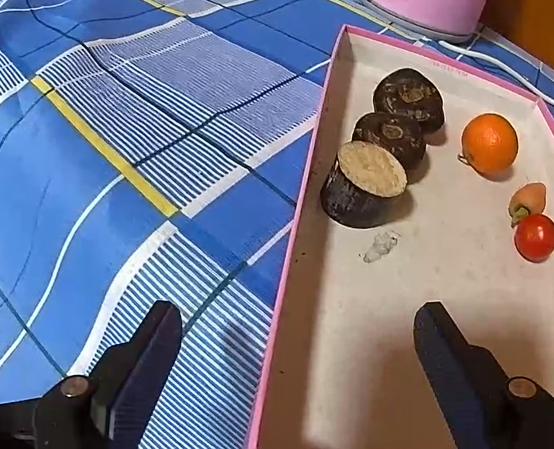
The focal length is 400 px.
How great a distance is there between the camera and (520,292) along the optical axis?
176mm

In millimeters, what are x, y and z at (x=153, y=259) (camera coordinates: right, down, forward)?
(-52, 15, 163)

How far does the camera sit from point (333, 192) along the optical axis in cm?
17.7

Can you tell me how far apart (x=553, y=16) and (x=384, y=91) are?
398mm

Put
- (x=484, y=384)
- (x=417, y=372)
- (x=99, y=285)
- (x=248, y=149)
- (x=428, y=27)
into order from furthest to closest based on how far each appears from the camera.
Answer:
1. (x=428, y=27)
2. (x=248, y=149)
3. (x=99, y=285)
4. (x=417, y=372)
5. (x=484, y=384)

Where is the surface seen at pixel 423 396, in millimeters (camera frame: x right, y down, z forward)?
(56, 68, 137)

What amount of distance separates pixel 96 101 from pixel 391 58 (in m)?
0.22

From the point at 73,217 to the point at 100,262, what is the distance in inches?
1.16

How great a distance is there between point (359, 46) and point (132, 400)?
0.29 m

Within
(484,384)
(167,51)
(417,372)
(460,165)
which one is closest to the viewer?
(484,384)

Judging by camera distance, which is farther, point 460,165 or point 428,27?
point 428,27

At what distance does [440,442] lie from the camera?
12.6cm

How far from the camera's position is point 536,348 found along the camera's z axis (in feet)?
0.51

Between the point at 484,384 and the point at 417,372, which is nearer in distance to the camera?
the point at 484,384

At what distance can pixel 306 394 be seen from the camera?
0.434ft

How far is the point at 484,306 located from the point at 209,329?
0.13 m

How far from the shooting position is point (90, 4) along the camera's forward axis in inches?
11.82

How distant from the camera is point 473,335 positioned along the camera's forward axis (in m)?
0.16

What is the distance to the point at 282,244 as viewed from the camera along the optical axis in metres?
0.17

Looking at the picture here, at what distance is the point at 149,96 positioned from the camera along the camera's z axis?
0.23 meters

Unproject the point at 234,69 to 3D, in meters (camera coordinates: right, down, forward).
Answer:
(-0.031, -0.107, 0.260)

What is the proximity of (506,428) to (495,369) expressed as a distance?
0.02 m

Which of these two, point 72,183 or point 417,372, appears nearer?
point 417,372
